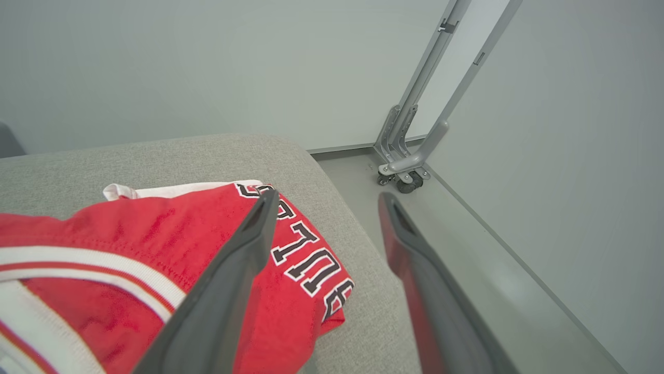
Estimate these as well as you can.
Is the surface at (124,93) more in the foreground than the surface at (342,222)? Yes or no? No
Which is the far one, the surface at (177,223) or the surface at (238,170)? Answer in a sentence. The farther one is the surface at (238,170).
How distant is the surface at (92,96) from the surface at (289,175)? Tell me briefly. Around 17.2 inches.
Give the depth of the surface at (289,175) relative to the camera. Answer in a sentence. I'd say 13.7 inches.
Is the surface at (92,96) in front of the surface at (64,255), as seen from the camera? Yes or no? No
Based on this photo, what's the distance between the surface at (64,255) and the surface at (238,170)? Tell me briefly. Somewhere around 7.8 inches.
